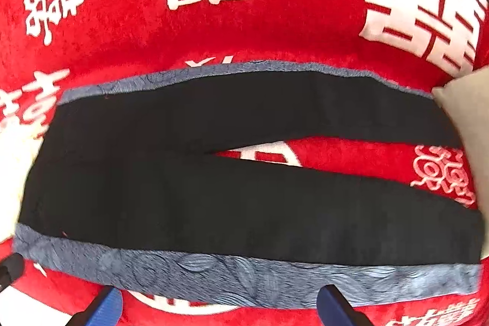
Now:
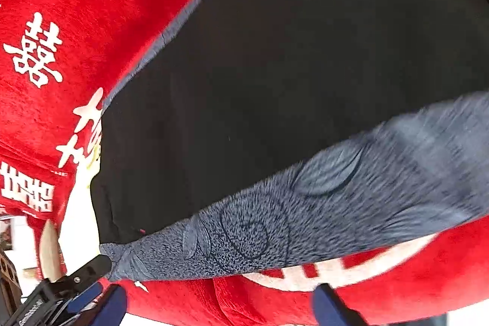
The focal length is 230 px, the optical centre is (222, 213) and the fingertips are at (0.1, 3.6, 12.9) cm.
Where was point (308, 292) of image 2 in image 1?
[166, 312]
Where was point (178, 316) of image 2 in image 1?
[61, 300]
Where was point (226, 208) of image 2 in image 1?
[138, 255]
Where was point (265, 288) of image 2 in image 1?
[140, 302]
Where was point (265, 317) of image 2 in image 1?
[128, 319]
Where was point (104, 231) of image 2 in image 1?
[26, 215]
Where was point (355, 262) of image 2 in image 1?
[195, 304]
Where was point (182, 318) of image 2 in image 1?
[64, 302]
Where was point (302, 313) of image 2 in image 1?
[157, 322]
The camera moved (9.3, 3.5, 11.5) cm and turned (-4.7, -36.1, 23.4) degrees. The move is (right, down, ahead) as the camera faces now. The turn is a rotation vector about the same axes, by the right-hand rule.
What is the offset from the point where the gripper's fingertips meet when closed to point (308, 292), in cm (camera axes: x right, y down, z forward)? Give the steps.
Same point in image 1: (166, 312)
Lens distortion: too large to triangulate
Estimated depth ~ 15.9 cm
Right of the camera ~ 6.6 cm
Down from the camera ~ 6.1 cm
Offset = (right, down, depth) - fingertips = (6.6, 6.1, 15.9) - (0.1, 3.6, 12.9) = (6.5, 2.5, 3.0) cm
Is that point where the fingertips would close? no
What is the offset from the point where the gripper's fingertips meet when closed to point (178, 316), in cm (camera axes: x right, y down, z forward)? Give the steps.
Same point in image 1: (61, 300)
Lens distortion: too large to triangulate
Estimated depth ~ 29.1 cm
Right of the camera ~ -6.1 cm
Down from the camera ~ 14.3 cm
Offset = (right, down, depth) - fingertips = (-6.1, 14.3, 29.1) - (0.1, 3.6, 12.9) = (-6.2, 10.7, 16.2) cm
Is that point where the fingertips would close? no
